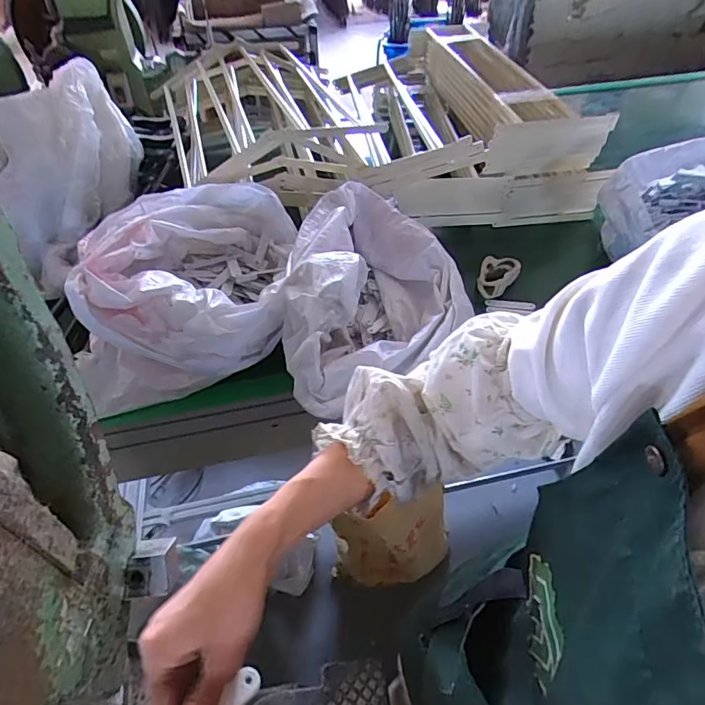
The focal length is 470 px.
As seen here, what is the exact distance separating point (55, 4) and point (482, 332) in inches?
77.32

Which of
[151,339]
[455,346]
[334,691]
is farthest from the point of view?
[334,691]

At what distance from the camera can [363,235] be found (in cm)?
85.7

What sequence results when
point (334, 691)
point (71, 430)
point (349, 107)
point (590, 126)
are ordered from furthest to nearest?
point (349, 107)
point (334, 691)
point (590, 126)
point (71, 430)

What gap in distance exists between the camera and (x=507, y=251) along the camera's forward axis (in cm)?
110.4

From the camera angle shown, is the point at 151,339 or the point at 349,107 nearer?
the point at 151,339

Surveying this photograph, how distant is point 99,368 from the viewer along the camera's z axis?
0.709m

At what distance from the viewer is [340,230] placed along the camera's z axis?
2.485 feet

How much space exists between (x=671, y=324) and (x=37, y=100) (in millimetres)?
1100

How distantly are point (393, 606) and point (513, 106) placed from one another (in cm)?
128.5

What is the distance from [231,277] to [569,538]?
2.210 feet

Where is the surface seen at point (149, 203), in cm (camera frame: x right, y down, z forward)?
(-33.8, -24.8, 78.1)

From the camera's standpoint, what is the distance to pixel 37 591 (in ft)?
0.478

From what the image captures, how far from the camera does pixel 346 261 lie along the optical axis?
2.177ft

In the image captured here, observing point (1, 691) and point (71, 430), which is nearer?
point (1, 691)

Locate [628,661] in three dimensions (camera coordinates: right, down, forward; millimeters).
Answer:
(111, 124, 188)

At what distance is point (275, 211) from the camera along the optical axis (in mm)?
850

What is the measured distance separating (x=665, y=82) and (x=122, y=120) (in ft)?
6.224

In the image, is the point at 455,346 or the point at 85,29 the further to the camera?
the point at 85,29

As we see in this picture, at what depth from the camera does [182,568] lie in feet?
4.074

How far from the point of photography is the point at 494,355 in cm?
33.5

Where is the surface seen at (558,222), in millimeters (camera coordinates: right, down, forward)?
(469, -295, 1068)

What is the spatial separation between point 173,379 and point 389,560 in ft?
2.905
